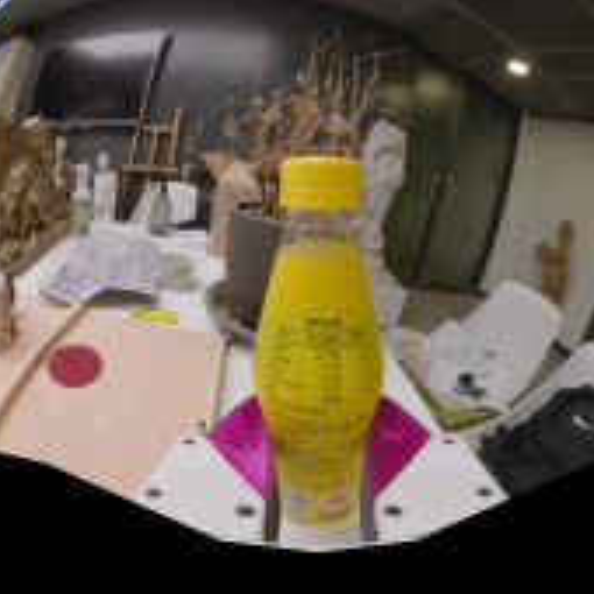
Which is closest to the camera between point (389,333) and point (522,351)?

Point (522,351).

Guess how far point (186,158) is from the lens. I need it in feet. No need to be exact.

7ft.

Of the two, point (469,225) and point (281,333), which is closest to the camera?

Point (281,333).

